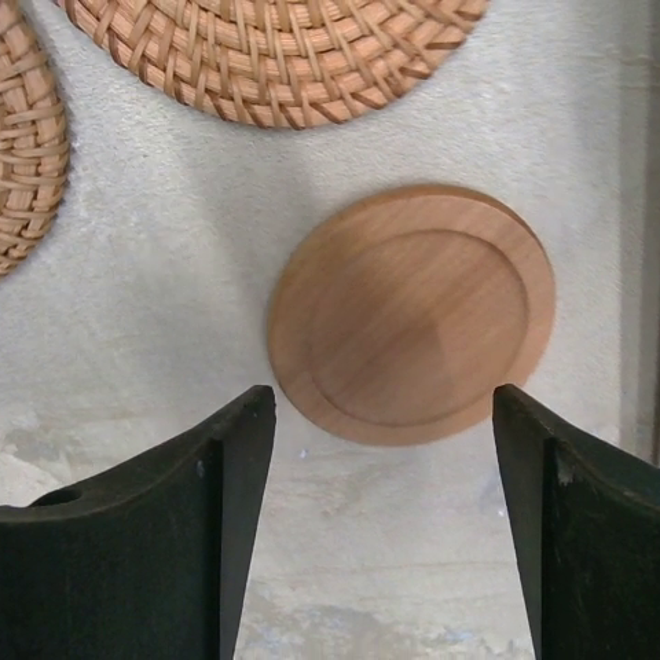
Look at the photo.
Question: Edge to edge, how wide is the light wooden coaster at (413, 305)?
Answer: It's about 87 mm across.

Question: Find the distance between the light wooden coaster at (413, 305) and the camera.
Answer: It's about 160 mm away.

